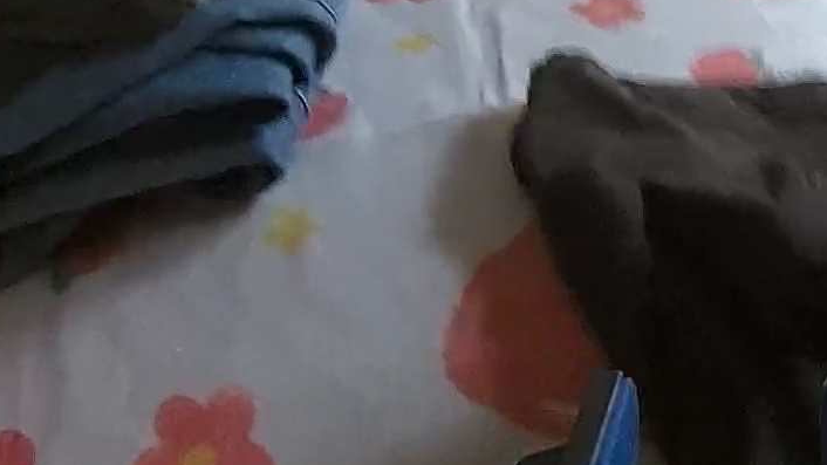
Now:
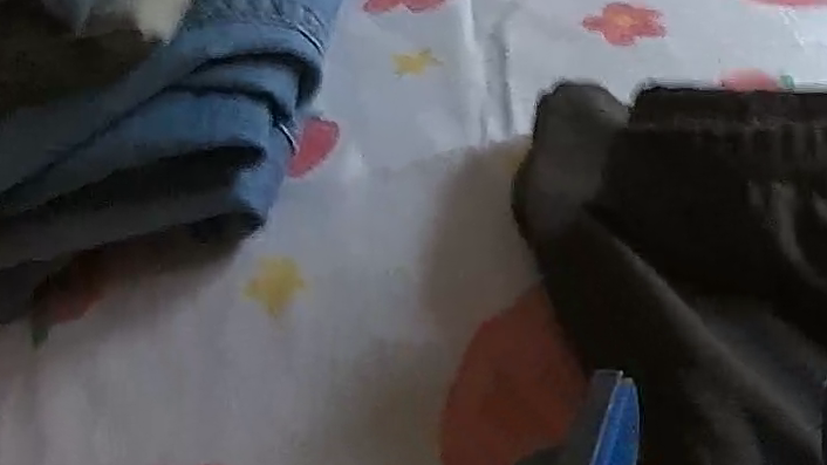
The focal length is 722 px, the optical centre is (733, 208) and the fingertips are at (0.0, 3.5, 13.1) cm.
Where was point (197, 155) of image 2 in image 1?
[222, 108]
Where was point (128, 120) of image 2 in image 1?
[157, 77]
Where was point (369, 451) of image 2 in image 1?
[380, 372]
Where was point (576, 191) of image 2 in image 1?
[571, 144]
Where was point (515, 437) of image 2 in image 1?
[515, 353]
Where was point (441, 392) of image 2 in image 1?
[446, 319]
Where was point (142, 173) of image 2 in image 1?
[169, 125]
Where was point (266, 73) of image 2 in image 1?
[289, 37]
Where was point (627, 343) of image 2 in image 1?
[621, 279]
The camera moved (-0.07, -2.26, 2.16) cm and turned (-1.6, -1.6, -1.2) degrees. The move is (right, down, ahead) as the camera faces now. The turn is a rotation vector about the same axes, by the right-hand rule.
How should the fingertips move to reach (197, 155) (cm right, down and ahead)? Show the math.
Same point in image 1: (222, 108)
Lens distortion: too large to triangulate
Depth by eye: about 15.4 cm
Right of the camera: about -14.4 cm
Down from the camera: about -1.4 cm
From the fingertips = (right, down, depth) - fingertips = (-14.4, -1.4, 15.4) - (0.0, 3.5, 13.1) = (-14.4, -4.9, 2.3) cm
Is that point where the fingertips would close? no
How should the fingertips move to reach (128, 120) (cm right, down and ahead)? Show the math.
Same point in image 1: (157, 77)
Lens distortion: too large to triangulate
Depth by eye: about 13.5 cm
Right of the camera: about -15.5 cm
Down from the camera: about -2.3 cm
From the fingertips = (right, down, depth) - fingertips = (-15.5, -2.3, 13.5) - (0.0, 3.5, 13.1) = (-15.5, -5.8, 0.4) cm
Is that point where the fingertips would close? no
